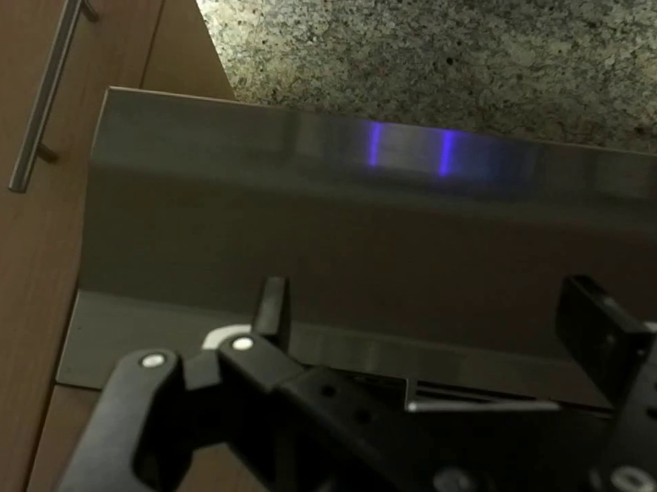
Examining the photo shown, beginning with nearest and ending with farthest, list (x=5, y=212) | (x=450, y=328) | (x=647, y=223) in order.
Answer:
(x=647, y=223) → (x=450, y=328) → (x=5, y=212)

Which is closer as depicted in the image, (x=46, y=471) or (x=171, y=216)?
(x=171, y=216)

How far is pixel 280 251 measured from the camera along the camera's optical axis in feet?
0.96

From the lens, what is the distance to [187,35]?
0.48 meters

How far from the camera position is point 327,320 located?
0.35 m

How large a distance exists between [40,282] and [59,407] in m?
0.09

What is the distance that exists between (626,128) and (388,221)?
655 millimetres

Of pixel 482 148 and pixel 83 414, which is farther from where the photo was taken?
pixel 83 414

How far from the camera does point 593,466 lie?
0.07 m

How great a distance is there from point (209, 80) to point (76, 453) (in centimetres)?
49.6

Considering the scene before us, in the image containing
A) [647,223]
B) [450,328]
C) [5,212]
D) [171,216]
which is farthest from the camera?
[5,212]

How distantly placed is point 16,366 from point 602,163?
396 millimetres

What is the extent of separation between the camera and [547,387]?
33.9cm

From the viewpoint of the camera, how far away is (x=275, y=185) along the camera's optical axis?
0.830 ft

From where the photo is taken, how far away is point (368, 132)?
0.25m

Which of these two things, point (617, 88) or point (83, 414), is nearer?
point (83, 414)

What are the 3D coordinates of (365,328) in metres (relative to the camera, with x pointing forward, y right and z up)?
(0.349, 0.026, -0.057)

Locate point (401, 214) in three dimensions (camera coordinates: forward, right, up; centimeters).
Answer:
(25.4, 3.7, 1.6)

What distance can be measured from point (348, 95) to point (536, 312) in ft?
1.77

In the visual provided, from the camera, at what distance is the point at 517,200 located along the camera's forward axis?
24.5 centimetres

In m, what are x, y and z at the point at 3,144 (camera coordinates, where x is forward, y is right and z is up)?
(0.393, -0.252, 0.079)

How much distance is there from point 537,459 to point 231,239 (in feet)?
0.75

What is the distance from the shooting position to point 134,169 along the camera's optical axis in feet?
0.82
